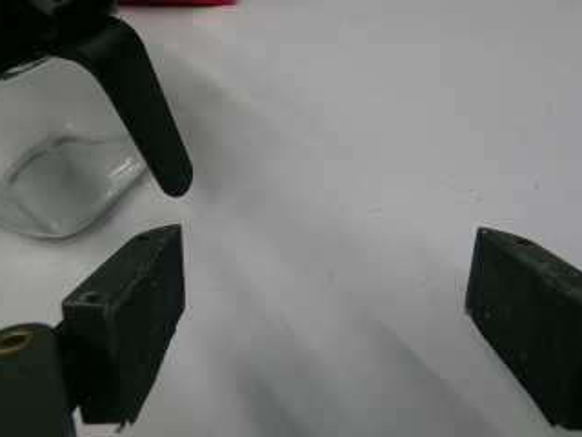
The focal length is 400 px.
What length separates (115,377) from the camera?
0.064 meters

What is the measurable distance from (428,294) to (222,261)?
0.239ft

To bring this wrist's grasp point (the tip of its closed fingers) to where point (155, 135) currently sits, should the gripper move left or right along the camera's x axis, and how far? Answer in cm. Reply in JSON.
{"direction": "left", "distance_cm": 5.0}

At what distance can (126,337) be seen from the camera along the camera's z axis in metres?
0.067

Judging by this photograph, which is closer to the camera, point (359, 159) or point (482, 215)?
point (482, 215)

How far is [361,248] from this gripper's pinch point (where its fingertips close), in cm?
3.8

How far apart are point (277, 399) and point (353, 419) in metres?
0.022

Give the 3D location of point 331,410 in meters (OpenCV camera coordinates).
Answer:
(0.012, 0.054, 0.111)

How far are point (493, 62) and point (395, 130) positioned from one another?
90 mm

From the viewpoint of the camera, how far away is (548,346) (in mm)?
70

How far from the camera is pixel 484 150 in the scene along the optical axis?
178mm

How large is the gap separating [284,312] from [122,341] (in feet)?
0.233

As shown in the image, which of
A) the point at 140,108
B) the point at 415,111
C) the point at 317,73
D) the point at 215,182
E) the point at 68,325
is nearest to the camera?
the point at 68,325

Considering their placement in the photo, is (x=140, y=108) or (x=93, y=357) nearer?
(x=93, y=357)

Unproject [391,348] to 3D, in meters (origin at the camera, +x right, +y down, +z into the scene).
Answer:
(0.031, 0.040, 0.121)

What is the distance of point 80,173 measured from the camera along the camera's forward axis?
179mm

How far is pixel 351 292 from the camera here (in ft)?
0.441

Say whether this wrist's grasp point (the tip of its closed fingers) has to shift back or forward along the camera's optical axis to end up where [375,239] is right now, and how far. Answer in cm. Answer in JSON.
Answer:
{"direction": "forward", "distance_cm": 3.6}

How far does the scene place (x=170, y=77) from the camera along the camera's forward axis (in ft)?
0.765

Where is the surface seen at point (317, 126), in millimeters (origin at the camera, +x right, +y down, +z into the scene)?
(13, -45, 196)

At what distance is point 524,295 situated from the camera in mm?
75

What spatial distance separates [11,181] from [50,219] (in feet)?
0.119

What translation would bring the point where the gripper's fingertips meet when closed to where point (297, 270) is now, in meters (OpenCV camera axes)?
(-0.005, 0.012, 0.029)

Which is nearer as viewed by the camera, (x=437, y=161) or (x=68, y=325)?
(x=68, y=325)

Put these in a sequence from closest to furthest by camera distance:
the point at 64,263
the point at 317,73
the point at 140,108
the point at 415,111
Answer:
the point at 140,108 → the point at 64,263 → the point at 415,111 → the point at 317,73

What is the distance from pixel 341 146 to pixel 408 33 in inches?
4.97

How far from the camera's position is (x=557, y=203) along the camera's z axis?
15.5 centimetres
